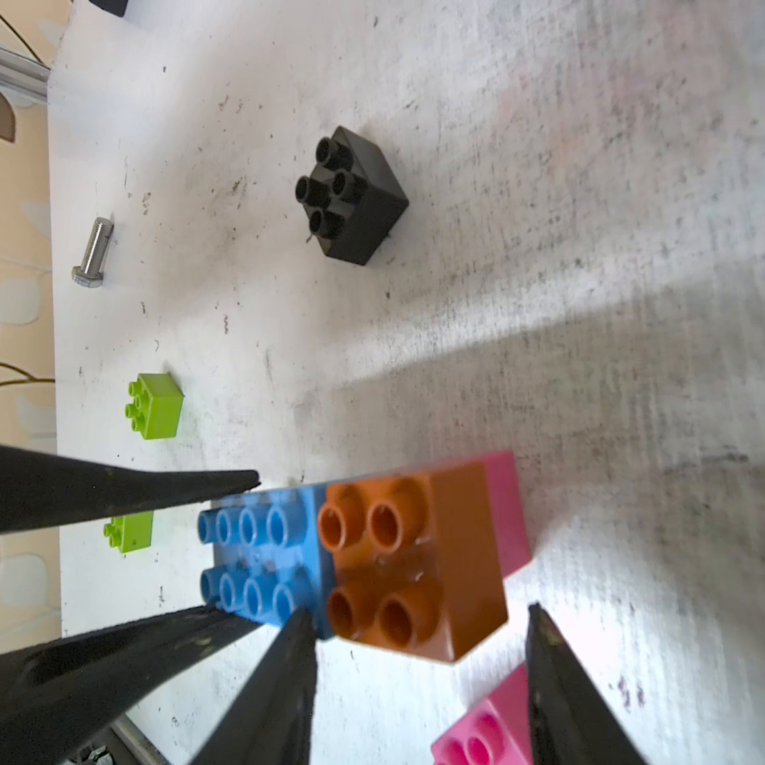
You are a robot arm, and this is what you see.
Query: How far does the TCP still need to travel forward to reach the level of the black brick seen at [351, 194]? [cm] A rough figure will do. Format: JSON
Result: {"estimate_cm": 10}
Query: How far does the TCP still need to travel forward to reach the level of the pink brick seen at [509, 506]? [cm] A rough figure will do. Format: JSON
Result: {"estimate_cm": 4}
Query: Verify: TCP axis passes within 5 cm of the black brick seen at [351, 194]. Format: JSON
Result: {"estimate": false}
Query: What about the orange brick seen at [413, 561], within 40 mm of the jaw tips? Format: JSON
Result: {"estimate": true}
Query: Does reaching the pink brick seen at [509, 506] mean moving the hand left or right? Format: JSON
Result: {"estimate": "right"}
